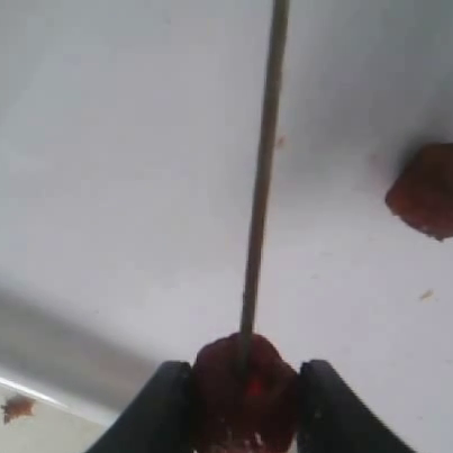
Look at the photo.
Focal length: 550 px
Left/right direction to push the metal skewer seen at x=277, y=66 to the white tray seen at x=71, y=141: left.
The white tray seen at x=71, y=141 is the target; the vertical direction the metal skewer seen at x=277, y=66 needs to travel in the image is down.
